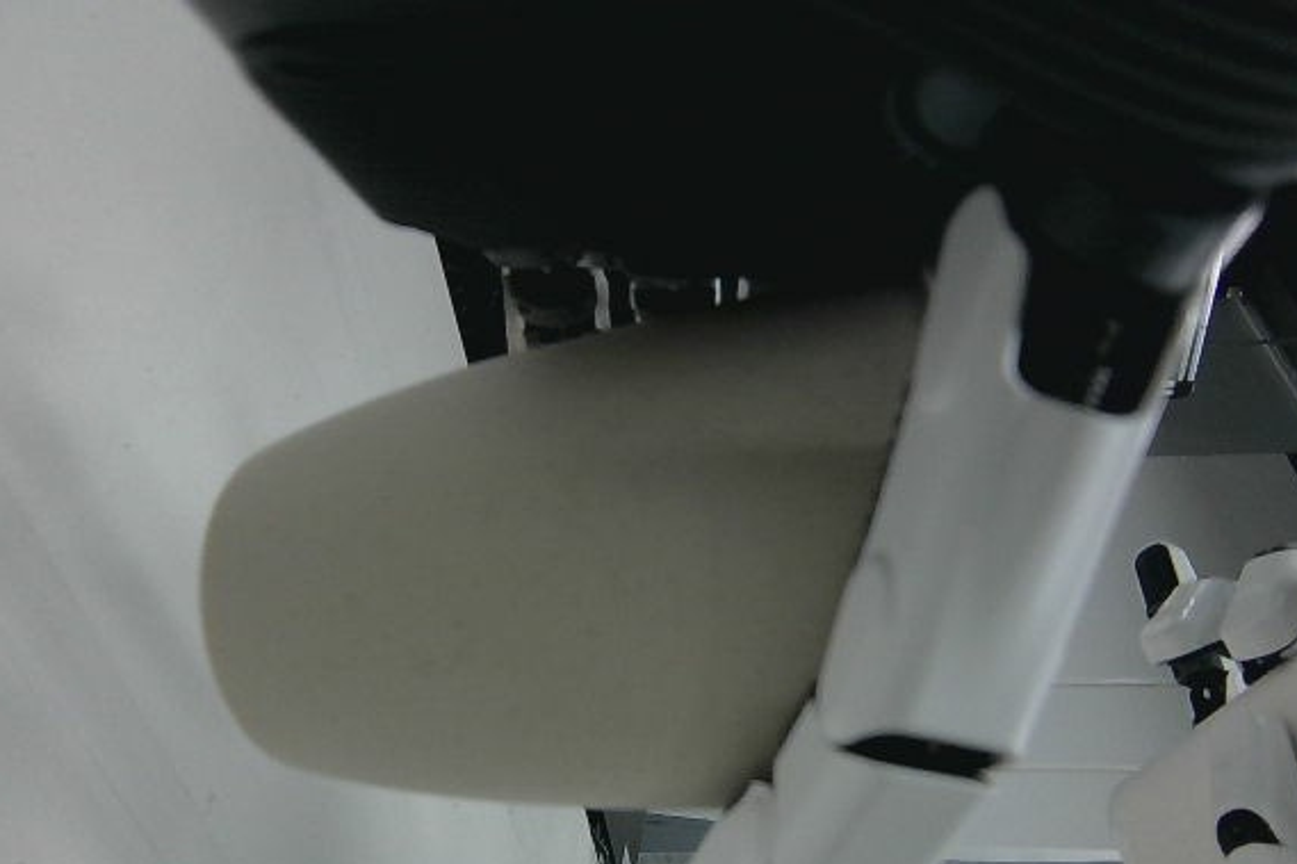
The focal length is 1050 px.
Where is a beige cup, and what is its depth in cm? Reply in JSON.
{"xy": [577, 573], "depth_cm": 11.3}
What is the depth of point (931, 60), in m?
0.07
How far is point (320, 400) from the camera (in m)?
0.50
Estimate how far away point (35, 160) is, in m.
0.32
